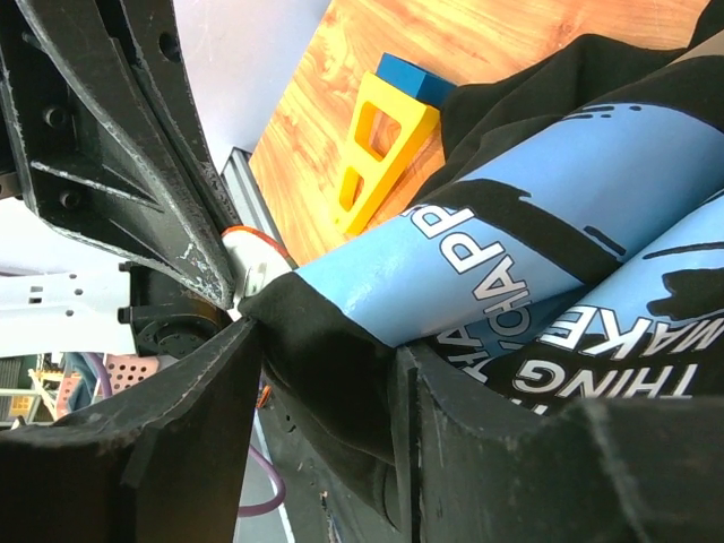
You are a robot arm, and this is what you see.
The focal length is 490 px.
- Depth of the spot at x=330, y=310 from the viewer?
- 11.2 cm.
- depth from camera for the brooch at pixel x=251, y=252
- 14.1 cm.
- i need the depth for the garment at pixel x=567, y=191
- 11.1 cm.
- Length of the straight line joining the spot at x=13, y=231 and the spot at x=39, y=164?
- 59.9 cm.
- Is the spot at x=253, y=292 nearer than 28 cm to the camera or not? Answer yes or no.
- Yes.
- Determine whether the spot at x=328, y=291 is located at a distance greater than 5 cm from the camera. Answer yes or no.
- Yes.
